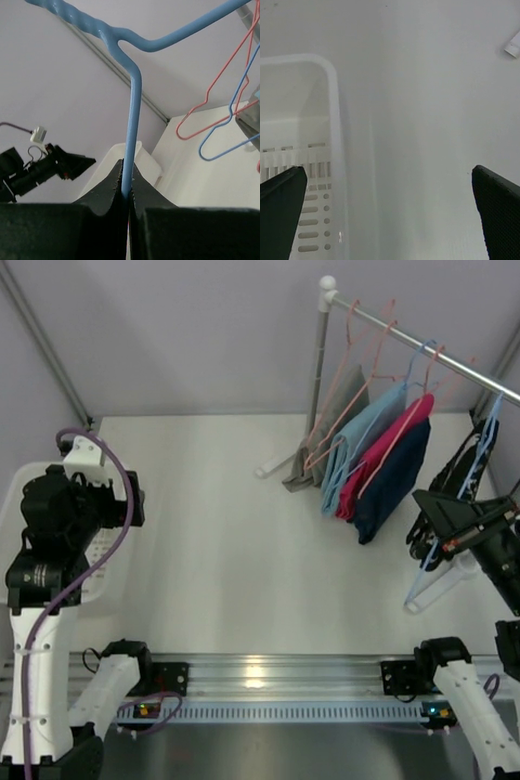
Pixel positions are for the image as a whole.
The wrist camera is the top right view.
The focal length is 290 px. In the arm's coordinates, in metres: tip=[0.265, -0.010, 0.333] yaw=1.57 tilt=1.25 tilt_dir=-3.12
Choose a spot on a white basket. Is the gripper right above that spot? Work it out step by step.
White basket: pixel (333, 106)
Spot straight below the gripper: (397, 223)
Error right in the image ≈ -0.069 m
Error up in the image ≈ 0.115 m
Image right, in the arm's axes = (cos(yaw), sin(yaw)) = (cos(1.57), sin(1.57)) = (0.001, 1.000)
Image up, in the arm's axes = (-sin(yaw), cos(yaw)) = (-1.000, 0.001)
Move = error right × image right + error up × image up = -0.069 × (0.001, 1.000) + 0.115 × (-1.000, 0.001) = (-0.115, -0.069) m
New position = tip + move = (0.265, -0.010) + (-0.115, -0.069) = (0.150, -0.079) m
Length of the move = √((-0.115)² + (-0.069)²) = 0.134 m
Lined up (within 0.02 m)? 0.134 ≥ 0.02, so no
